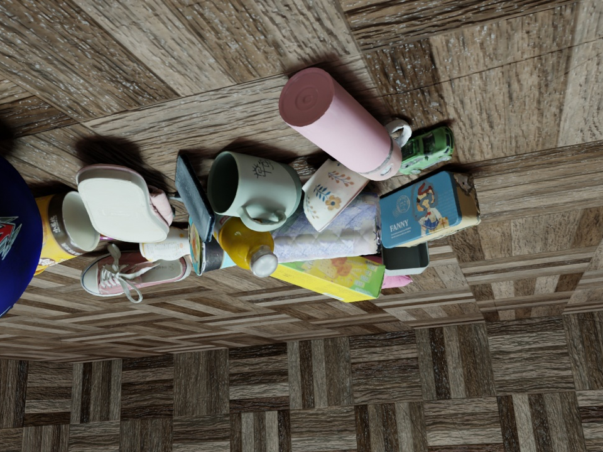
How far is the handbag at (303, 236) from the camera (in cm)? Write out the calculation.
Edges: (271, 233), (379, 222)
Physical size across the view ≈ 16.9 cm
Size in the image = √((379 - 271)² + (233 - 222)²) = 109 px
Focal length ≈ 580 px
Distance from the camera = focal length × physical size / size in the image = 580 × 16.9 / 109 = 89.9 cm
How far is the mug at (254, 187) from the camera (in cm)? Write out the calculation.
Edges: (207, 191), (302, 191)
Physical size across the view ≈ 12.6 cm
Size in the image = 302 - 207 = 95 px
Distance from the camera = focal length × physical size / size in the image = 580 × 12.6 / 95 = 76.9 cm
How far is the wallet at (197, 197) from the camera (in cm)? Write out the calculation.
Edges: (176, 161), (212, 238)
Physical size across the view ≈ 11.6 cm
Size in the image = √((212 - 176)² + (238 - 161)²) = 85 px
Distance from the camera = focal length × physical size / size in the image = 580 × 11.6 / 85 = 79.2 cm
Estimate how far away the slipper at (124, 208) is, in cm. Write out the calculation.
Edges: (83, 204), (170, 205)
Physical size across the view ≈ 12.4 cm
Size in the image = √((170 - 83)² + (205 - 204)²) = 87 px
Distance from the camera = focal length × physical size / size in the image = 580 × 12.4 / 87 = 82.7 cm
